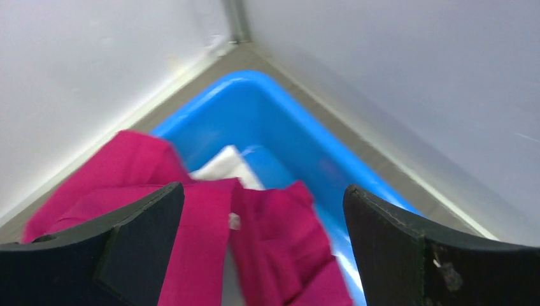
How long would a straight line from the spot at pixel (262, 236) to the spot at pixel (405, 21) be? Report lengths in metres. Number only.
0.249
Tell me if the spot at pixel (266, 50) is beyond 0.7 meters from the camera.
No
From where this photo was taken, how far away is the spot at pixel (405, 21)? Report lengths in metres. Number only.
0.246
